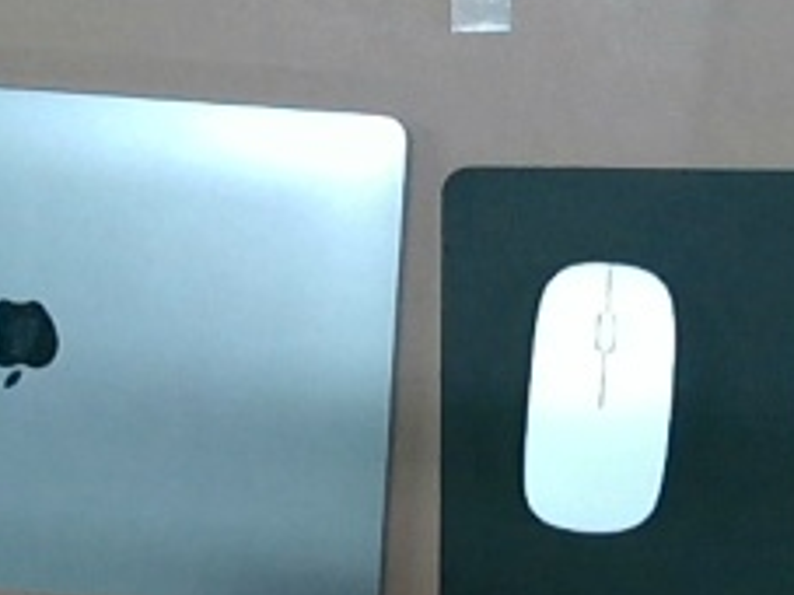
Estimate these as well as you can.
If the image is turned a quarter turn counterclockwise, does the laptop end up higher or lower than the mouse? lower
Between the claim that the laptop is further left than the mouse and the claim that the mouse is further left than the laptop, which is correct, the first claim or the second claim? the first claim
Could a hand that only just wraps around the laptop manage to wrap around the mouse? yes
